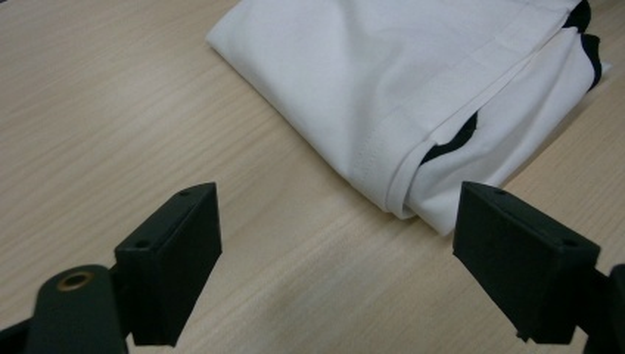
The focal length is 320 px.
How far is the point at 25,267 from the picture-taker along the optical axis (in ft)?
0.50

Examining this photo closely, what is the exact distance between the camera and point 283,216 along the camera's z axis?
153 millimetres

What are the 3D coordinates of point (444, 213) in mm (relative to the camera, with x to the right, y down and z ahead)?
(56, 15, 136)

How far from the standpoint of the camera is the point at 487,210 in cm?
8.2

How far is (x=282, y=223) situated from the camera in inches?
5.96

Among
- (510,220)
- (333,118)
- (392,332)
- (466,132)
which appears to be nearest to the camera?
(510,220)

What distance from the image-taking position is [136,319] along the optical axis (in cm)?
6.8

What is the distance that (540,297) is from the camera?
0.220 feet

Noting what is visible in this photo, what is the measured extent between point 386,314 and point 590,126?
14.4cm

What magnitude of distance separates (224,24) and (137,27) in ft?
0.27

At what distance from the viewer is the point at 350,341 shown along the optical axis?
0.12 m

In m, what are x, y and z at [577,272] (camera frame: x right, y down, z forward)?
(0.053, 0.019, 0.063)

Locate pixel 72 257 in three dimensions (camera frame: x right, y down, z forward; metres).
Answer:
(-0.116, 0.039, 0.154)

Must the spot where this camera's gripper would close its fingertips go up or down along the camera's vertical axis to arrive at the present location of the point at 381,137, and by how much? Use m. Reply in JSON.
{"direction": "up", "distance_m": 0.025}

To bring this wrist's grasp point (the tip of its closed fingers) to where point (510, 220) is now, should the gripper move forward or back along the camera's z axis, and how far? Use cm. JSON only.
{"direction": "back", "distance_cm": 3.9}

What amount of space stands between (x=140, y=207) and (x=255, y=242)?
0.219ft

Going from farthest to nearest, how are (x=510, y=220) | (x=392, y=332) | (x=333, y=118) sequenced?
(x=333, y=118), (x=392, y=332), (x=510, y=220)

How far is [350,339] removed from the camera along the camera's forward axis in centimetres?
12.4

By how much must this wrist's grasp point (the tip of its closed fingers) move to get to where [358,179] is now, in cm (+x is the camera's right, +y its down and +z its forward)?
(1.2, -0.7, 3.3)

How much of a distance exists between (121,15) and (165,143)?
0.516ft

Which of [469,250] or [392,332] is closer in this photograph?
[469,250]

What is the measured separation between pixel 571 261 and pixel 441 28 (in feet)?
0.48

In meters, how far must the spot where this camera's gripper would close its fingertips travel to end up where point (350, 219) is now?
0.04

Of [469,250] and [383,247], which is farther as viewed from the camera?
[383,247]

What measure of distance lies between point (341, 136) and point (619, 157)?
0.440ft

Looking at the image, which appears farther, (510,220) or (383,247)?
(383,247)

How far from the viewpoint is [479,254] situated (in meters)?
0.09
